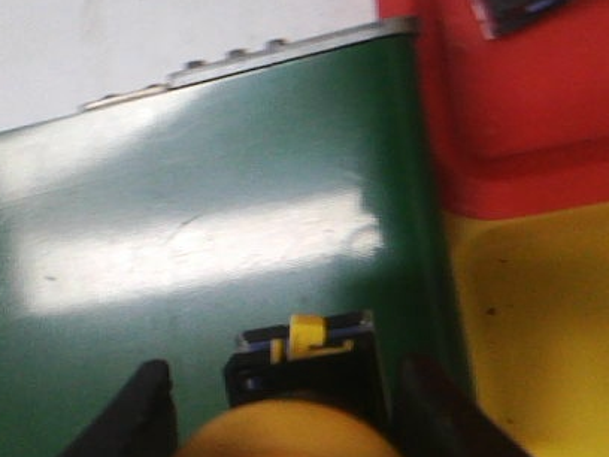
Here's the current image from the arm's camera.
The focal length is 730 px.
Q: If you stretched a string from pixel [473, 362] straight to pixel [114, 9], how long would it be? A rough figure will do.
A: ~21 centimetres
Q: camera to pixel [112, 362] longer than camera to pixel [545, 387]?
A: No
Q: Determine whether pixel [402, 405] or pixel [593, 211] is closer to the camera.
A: Pixel [402, 405] is closest.
